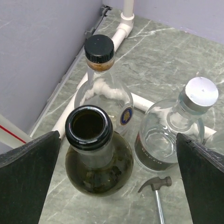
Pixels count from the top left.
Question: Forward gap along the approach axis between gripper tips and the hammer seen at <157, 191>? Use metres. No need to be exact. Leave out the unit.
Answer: 0.04

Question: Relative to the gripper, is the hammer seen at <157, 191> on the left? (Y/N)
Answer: N.

